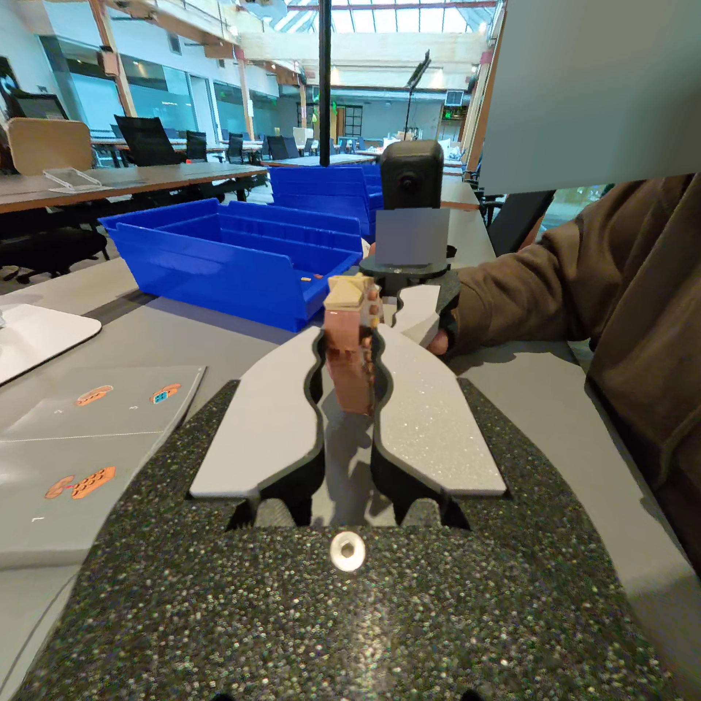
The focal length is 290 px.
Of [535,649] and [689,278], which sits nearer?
[535,649]

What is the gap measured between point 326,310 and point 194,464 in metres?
0.08

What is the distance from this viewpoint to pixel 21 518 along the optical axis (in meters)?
0.17

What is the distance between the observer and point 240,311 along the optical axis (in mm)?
386

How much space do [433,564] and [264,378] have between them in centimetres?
6.8

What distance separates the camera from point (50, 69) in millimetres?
4990

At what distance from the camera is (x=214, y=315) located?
397 mm

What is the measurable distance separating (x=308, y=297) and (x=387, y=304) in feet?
0.43

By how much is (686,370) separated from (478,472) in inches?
9.54

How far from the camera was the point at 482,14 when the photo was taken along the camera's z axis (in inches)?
181.13

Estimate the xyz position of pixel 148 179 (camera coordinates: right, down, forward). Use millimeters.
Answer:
(-1274, -1077, 1851)

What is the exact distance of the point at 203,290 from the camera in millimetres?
388

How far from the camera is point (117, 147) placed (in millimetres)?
4858

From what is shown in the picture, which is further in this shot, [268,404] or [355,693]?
[268,404]

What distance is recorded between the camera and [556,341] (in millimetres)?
390

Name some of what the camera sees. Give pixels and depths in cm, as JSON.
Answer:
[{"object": "blue plastic bin", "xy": [235, 258], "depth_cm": 32.9}, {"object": "white rounded slab", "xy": [41, 337], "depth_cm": 33.0}]

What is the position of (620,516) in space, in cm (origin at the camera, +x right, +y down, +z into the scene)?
(18.9, 11.6, 20.6)

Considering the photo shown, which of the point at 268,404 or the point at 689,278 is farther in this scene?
the point at 689,278
